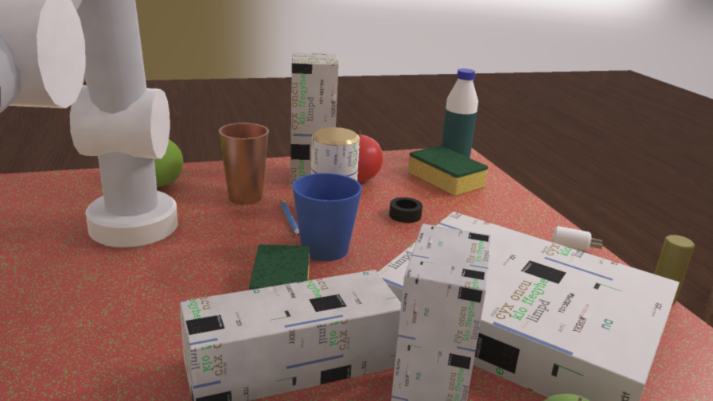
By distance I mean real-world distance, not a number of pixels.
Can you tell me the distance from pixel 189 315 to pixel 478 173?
0.59 meters

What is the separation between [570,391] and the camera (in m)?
0.56

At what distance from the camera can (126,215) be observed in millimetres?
784

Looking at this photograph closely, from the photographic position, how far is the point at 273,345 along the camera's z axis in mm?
536

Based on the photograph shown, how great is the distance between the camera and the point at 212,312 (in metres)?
0.55

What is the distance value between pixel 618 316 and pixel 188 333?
41.1cm

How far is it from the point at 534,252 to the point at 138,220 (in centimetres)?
48.6

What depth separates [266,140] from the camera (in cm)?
88.6

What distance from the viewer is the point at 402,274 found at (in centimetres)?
65.7

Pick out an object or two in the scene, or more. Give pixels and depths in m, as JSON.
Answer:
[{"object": "box", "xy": [310, 105], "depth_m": 0.932}, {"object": "sponge", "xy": [447, 169], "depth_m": 0.985}, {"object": "cup", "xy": [326, 216], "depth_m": 0.742}, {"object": "pen", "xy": [289, 216], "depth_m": 0.870}]

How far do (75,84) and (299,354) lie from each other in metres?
0.29

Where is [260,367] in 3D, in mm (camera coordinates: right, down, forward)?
(-84, 147, 541)

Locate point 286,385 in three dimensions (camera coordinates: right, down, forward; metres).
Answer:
(-0.064, 0.168, 0.560)

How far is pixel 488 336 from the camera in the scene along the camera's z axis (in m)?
0.59

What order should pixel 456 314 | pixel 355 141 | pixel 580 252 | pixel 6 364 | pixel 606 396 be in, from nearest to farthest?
pixel 456 314, pixel 606 396, pixel 6 364, pixel 580 252, pixel 355 141

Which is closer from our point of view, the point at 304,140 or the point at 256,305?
the point at 256,305

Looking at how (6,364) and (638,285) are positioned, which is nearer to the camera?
(6,364)

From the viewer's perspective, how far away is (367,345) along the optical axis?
57.7 centimetres
